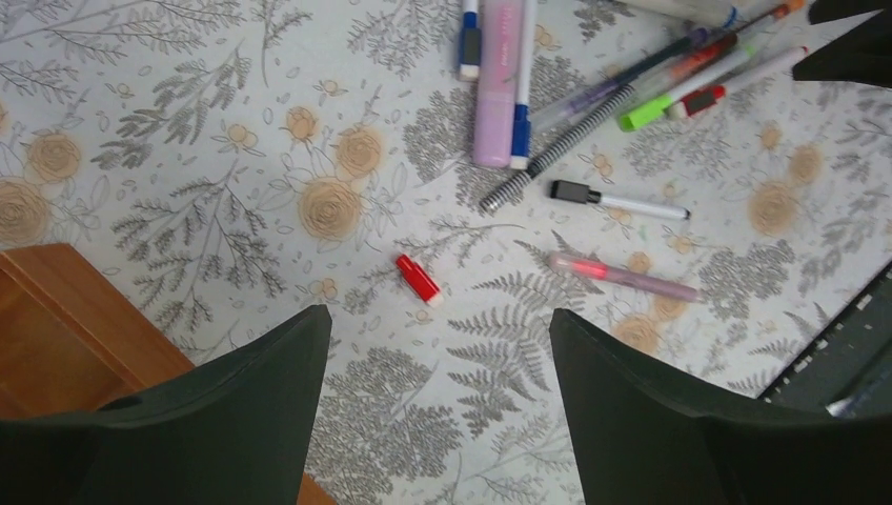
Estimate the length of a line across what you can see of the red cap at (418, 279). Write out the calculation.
Physical size ~ 4.0 cm
Edges: (399, 257), (438, 303)
Size in the image = sqrt((438 - 399)**2 + (303 - 257)**2) = 60 px
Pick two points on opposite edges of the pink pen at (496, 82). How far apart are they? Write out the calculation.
Physical size ~ 2.3 cm
Edges: (479, 81), (516, 84)
Size in the image = sqrt((516 - 479)**2 + (84 - 81)**2) = 37 px
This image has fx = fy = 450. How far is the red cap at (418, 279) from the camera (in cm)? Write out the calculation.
Depth = focal length * physical size / size in the image = 450 * 4.0 / 60 = 30.0 cm
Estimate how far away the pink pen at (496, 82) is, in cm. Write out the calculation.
Depth = focal length * physical size / size in the image = 450 * 2.3 / 37 = 28.0 cm
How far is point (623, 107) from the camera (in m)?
0.310
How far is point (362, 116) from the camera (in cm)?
28.7
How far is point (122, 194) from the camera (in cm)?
27.1
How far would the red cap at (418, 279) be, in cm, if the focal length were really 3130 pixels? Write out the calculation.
Depth = focal length * physical size / size in the image = 3130 * 4.0 / 60 = 208.7 cm
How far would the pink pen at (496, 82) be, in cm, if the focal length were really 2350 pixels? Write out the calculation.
Depth = focal length * physical size / size in the image = 2350 * 2.3 / 37 = 146.1 cm
